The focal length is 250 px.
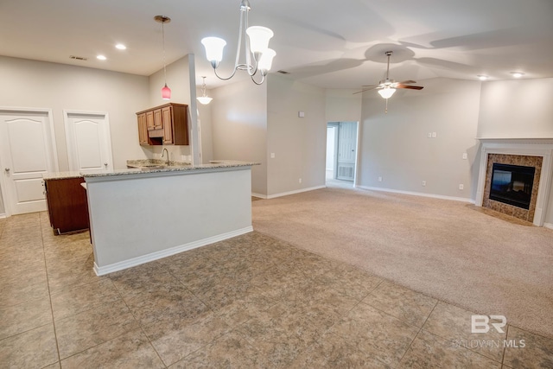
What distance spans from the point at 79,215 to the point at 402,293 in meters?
4.57

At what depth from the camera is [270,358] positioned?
1.63m

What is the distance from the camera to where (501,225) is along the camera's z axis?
430cm

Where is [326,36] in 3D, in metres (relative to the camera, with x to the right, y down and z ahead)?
(0.69, -2.04, 3.51)

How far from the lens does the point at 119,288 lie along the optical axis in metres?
2.42

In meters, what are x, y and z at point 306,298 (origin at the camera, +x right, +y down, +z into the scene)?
(0.26, 1.01, 2.25)

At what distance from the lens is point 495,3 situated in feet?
7.80

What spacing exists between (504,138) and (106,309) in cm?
677

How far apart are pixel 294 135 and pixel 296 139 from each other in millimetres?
151

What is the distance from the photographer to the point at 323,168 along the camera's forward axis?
7684mm

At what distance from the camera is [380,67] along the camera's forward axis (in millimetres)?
5008

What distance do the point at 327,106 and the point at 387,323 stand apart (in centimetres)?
650

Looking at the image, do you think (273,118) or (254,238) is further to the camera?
(273,118)

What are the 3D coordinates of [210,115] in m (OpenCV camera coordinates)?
(-1.93, -2.02, 7.43)

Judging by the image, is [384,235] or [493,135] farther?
[493,135]

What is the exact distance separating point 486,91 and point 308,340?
643cm

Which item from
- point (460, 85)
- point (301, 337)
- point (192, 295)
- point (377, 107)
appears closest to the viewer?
point (301, 337)

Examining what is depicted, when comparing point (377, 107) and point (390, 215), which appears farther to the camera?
point (377, 107)

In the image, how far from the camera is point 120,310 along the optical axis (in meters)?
2.09

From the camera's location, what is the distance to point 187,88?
444 cm

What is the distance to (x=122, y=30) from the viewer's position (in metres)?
3.43

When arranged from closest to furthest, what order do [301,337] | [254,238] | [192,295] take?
[301,337]
[192,295]
[254,238]

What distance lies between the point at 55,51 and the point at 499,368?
663cm
